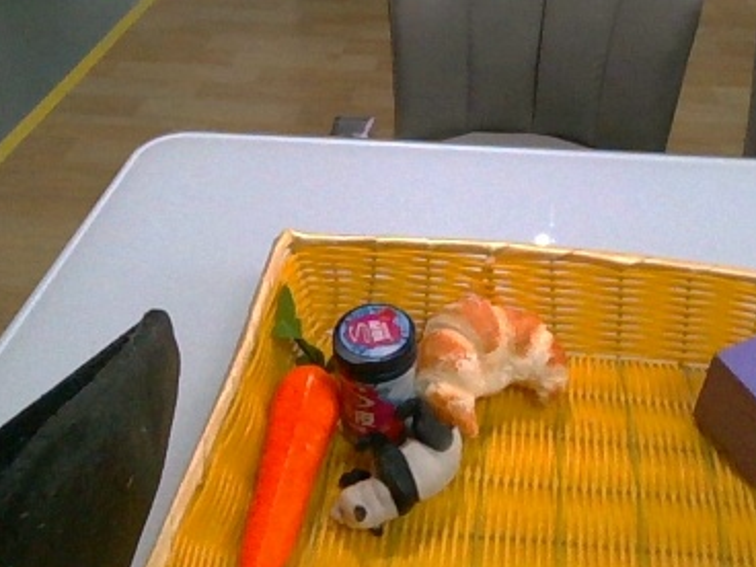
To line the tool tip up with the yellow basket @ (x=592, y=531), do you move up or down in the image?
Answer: down
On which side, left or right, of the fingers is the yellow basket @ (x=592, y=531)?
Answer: right
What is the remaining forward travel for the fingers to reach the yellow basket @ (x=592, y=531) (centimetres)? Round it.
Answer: 21 cm
